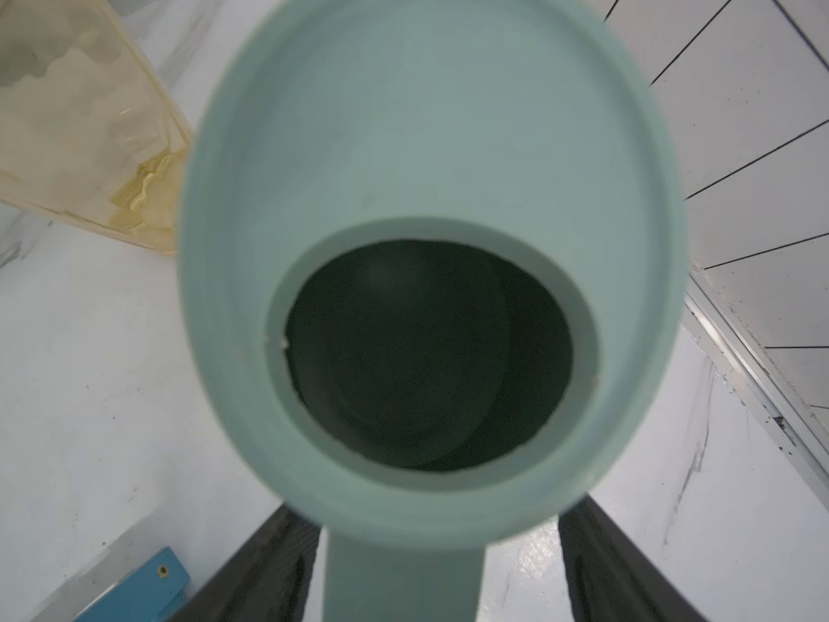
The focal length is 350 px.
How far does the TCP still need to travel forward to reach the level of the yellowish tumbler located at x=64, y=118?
roughly 5.9 centimeters
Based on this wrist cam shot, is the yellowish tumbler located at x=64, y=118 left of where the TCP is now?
yes
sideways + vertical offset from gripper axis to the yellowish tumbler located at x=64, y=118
12.0 centimeters to the left, then 8.9 centimeters up
